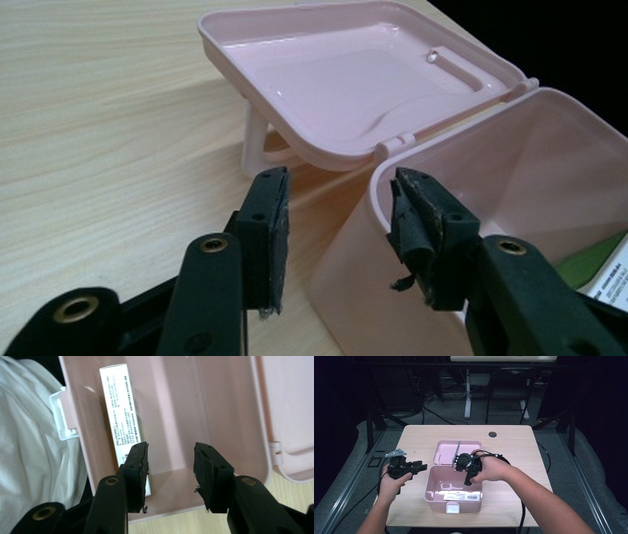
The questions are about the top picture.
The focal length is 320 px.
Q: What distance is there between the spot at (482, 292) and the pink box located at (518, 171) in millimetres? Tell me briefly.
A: Somewhere around 254 mm.
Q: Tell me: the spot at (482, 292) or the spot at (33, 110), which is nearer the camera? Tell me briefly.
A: The spot at (482, 292), it seems.
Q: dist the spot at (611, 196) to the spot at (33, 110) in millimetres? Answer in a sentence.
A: My estimate is 454 mm.
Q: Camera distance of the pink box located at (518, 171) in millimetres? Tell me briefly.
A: 280 mm or so.
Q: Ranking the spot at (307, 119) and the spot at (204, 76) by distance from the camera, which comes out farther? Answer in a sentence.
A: The spot at (204, 76) is the farther one.
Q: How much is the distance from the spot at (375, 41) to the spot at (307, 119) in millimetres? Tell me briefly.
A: 152 mm or so.
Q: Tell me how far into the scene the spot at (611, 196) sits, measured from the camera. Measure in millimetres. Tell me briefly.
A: About 238 mm.
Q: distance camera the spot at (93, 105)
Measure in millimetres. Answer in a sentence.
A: It's about 276 mm away.
